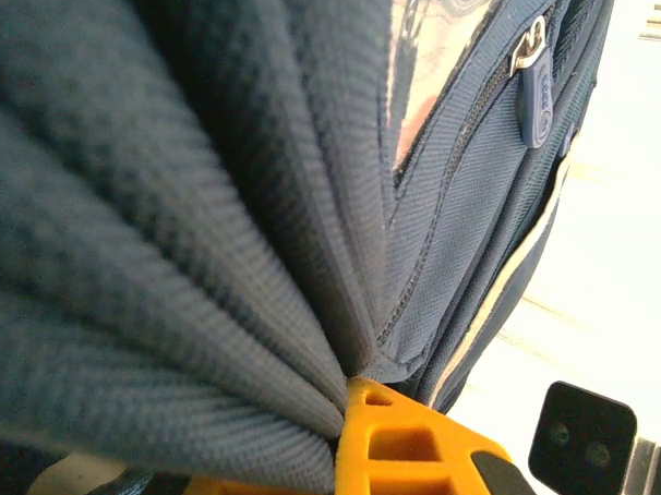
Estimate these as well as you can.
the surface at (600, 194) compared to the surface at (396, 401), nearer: surface at (396, 401)
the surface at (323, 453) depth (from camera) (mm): 63
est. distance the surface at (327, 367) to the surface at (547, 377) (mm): 723
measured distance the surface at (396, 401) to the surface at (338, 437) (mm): 17
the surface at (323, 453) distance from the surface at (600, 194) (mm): 744
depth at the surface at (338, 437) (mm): 68
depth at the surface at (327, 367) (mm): 72
